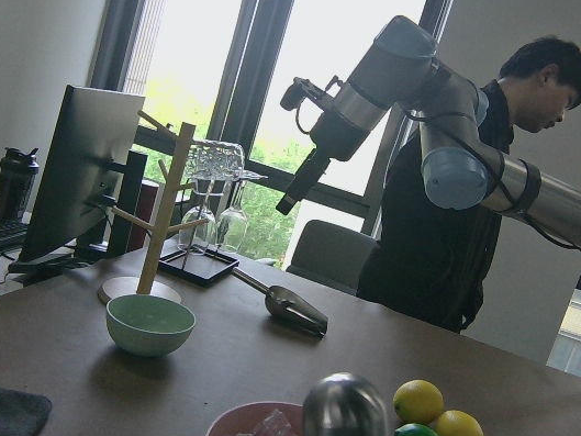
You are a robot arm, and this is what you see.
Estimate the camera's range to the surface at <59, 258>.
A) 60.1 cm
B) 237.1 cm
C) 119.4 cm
C
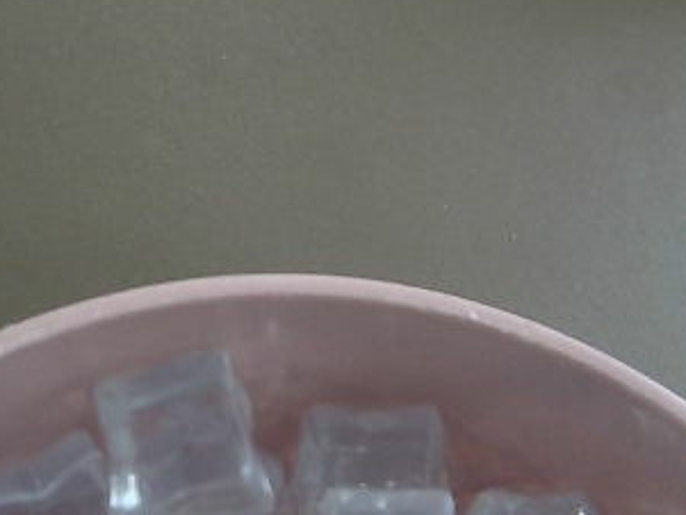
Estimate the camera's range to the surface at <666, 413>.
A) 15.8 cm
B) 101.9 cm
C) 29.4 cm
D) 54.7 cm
A
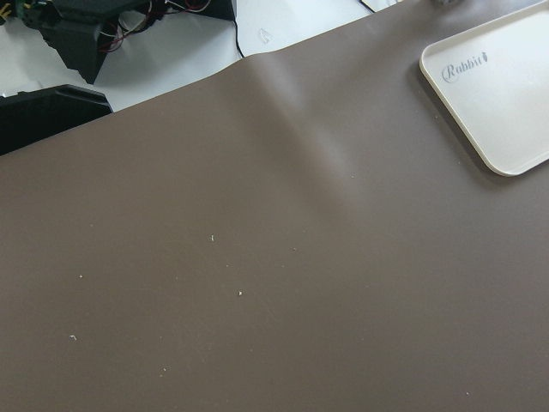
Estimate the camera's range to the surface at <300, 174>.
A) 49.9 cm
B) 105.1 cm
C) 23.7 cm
A
